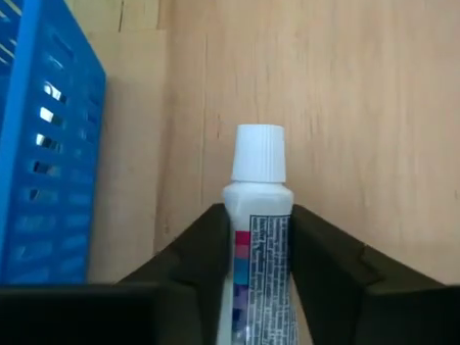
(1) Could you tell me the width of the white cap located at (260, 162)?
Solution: 15 mm
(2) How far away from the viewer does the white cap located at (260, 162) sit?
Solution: 98 mm
